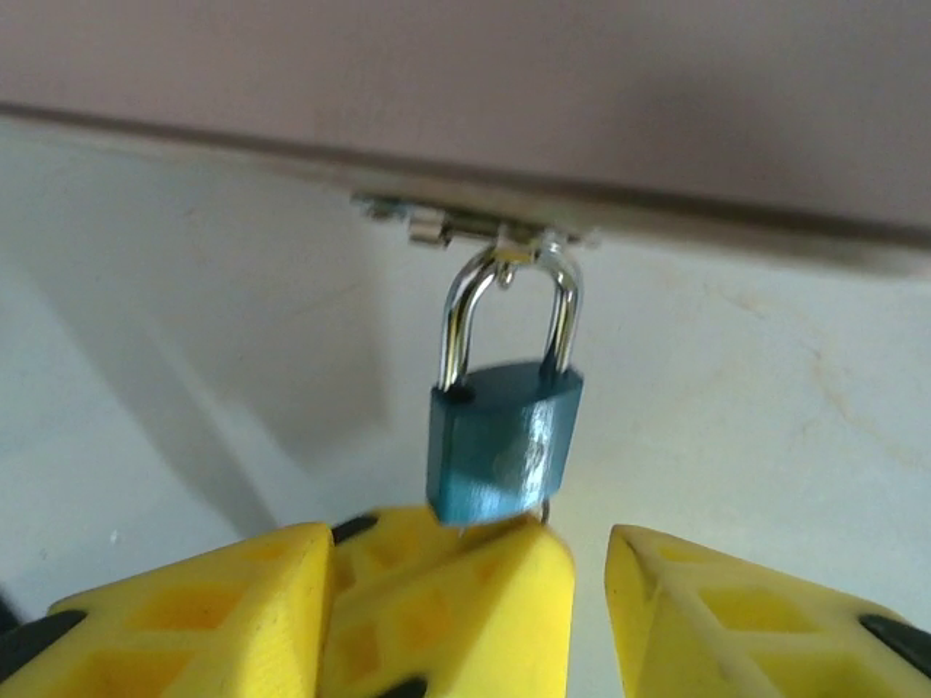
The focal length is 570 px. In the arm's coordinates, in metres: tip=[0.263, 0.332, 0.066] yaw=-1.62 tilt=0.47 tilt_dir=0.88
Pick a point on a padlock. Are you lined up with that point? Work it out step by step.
Padlock: at (502, 420)
Where the gripper would land: (494, 522)
Error right in the image ≈ 0.006 m
Error up in the image ≈ 0.025 m
Image right, in the arm's axes = (cos(yaw), sin(yaw)) = (cos(-1.62), sin(-1.62)) = (-0.049, -0.999)
Image up, in the arm's axes = (-sin(yaw), cos(yaw)) = (0.999, -0.049)
Move = error right * image right + error up * image up = 0.006 * (-0.049, -0.999) + 0.025 * (0.999, -0.049) = (0.025, -0.007) m
New position = tip + move = (0.263, 0.332) + (0.025, -0.007) = (0.288, 0.325) m
Length of the move = sqrt(0.025^2 + (-0.007)^2) = 0.026 m
Lined up (within 0.02 m)? 0.026 >= 0.02, so no
